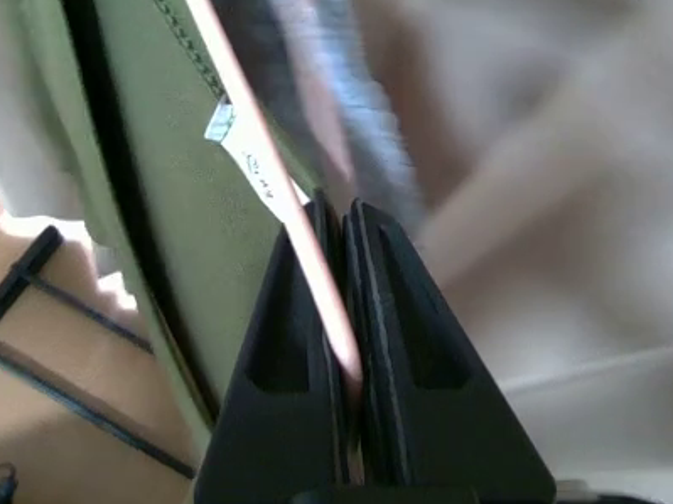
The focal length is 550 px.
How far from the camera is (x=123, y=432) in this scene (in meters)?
1.048

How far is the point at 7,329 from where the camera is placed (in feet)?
3.440

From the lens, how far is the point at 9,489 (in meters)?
0.935

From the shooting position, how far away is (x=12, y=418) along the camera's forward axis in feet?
3.258

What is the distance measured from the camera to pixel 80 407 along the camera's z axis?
103.5cm

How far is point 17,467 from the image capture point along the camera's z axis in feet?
3.172

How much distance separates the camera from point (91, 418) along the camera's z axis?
3.394ft

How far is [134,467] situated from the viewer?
1.029 meters

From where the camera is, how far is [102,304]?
111.2 cm
